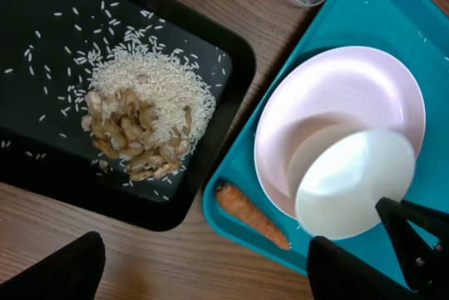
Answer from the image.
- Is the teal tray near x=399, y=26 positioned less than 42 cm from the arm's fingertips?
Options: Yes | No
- Yes
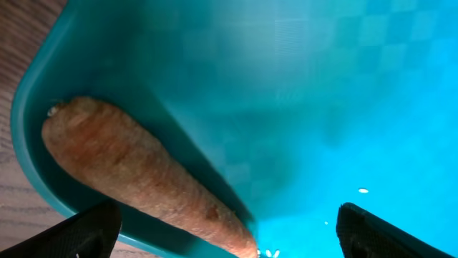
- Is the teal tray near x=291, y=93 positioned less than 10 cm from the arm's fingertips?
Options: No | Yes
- Yes
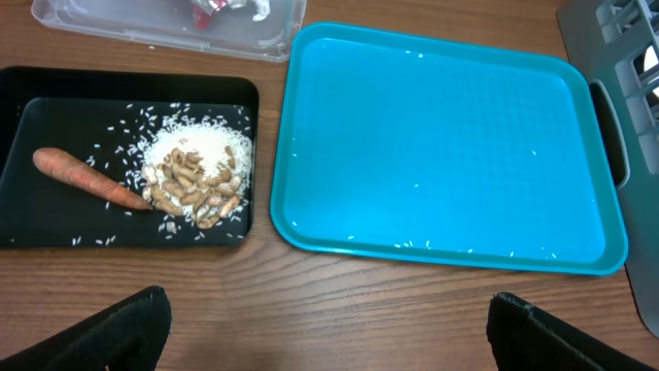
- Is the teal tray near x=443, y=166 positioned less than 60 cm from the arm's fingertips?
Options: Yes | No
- Yes
